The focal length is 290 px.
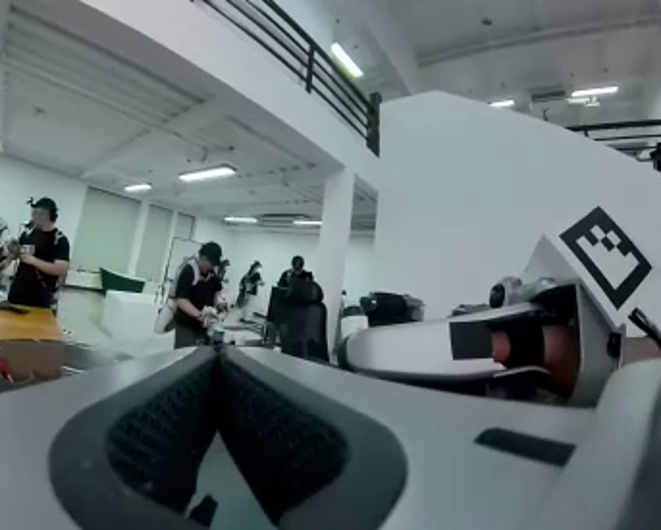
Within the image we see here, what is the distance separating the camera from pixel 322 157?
3.16 m

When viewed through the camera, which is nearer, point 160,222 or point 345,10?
point 345,10

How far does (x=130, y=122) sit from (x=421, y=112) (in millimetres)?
4156

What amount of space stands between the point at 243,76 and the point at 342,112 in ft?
6.73

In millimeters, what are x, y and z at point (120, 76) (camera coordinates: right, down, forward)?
(-1818, -1739, 1806)

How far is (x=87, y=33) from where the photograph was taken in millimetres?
1212

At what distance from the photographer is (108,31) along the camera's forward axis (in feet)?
3.42

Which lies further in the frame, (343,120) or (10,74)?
(343,120)

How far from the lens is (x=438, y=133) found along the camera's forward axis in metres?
4.06

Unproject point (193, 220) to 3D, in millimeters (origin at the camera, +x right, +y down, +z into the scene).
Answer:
(-3152, -992, 6235)

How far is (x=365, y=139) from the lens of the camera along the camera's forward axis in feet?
14.39

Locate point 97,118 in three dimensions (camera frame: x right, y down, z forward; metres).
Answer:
(-2.875, -1.853, 2.560)

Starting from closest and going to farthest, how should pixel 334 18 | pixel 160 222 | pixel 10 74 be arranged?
1. pixel 10 74
2. pixel 334 18
3. pixel 160 222

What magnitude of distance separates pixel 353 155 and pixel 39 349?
3631mm

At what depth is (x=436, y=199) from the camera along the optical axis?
4.06 metres

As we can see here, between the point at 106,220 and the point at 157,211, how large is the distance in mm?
1276

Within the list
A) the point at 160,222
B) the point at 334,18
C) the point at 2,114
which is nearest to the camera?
the point at 2,114

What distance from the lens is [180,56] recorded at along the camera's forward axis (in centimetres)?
140.9

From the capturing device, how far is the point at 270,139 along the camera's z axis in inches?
131.68

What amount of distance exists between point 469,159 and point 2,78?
594.3 cm

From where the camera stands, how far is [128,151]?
3.40 meters

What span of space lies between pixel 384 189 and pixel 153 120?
3316 mm
